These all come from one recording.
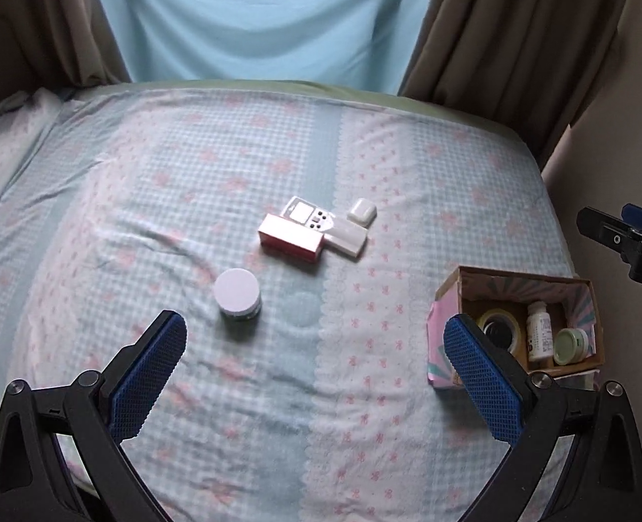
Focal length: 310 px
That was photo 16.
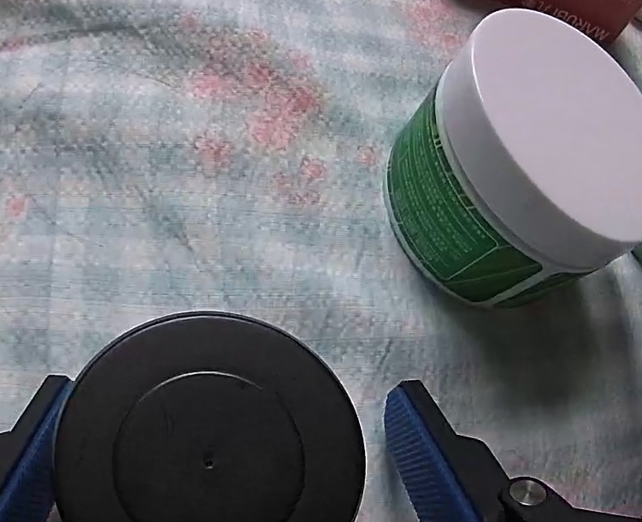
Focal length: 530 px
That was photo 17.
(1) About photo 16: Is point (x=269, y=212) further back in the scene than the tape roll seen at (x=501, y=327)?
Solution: Yes
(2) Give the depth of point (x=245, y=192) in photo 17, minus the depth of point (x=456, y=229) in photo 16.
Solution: -41.8 centimetres
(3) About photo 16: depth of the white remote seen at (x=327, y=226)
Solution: 53.4 centimetres
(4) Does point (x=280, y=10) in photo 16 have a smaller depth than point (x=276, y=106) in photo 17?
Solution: No
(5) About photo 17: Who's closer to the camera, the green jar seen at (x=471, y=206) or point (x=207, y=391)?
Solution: Point (x=207, y=391)
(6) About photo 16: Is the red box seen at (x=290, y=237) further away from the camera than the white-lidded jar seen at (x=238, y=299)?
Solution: Yes
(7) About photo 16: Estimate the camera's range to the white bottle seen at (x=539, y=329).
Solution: 42.1 centimetres
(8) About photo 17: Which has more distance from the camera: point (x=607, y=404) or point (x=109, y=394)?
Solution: Point (x=607, y=404)
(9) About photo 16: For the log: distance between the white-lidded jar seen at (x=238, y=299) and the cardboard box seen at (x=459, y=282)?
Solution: 31.3 centimetres
